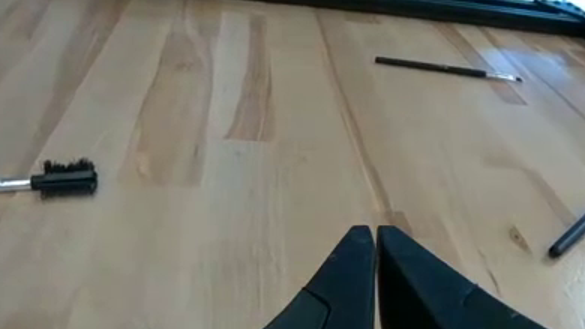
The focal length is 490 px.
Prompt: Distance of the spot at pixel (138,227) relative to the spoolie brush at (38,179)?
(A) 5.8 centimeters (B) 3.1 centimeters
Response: A

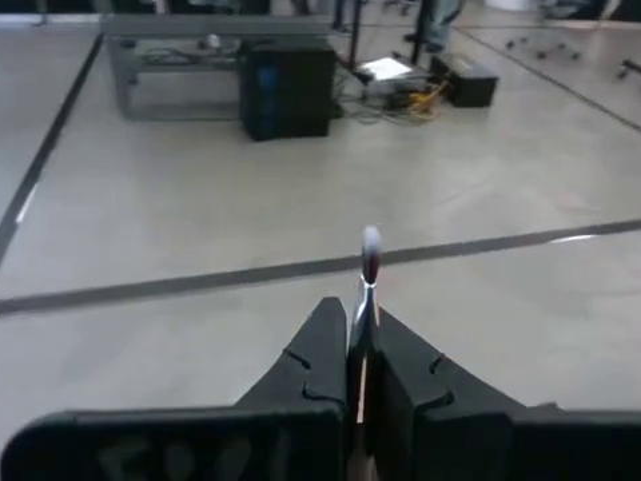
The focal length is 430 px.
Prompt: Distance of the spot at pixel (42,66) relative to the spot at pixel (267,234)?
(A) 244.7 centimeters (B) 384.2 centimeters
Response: A

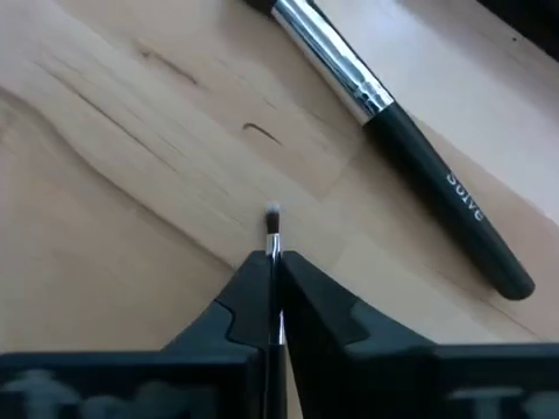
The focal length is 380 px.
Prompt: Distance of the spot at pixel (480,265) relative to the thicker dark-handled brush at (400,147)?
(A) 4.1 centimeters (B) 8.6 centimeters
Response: A

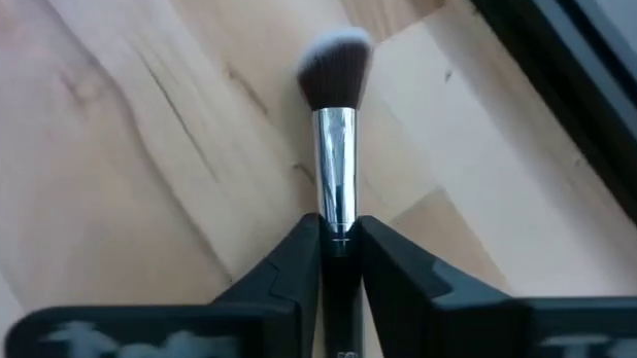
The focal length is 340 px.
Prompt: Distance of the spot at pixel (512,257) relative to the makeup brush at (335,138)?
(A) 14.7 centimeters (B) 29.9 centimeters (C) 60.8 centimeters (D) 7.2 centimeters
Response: D

